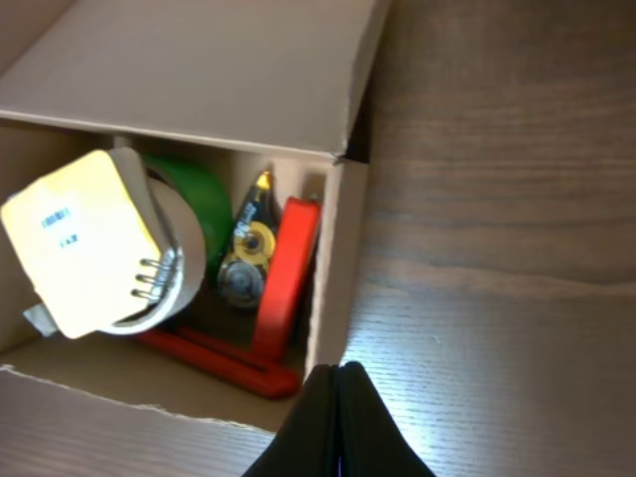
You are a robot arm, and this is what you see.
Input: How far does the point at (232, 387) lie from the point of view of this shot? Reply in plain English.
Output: About 26.3 cm from the camera.
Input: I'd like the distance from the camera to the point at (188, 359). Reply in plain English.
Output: The depth is 27.4 cm.
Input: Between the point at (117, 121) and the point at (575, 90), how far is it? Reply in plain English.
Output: Close to 25.2 cm.
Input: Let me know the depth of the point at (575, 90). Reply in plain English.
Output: Around 24.4 cm.
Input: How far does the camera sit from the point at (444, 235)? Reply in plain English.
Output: It's about 27.4 cm away.
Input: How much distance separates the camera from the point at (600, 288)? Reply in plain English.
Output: Roughly 25.6 cm from the viewpoint.
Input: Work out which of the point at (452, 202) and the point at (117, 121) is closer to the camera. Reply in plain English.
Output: That's the point at (117, 121).
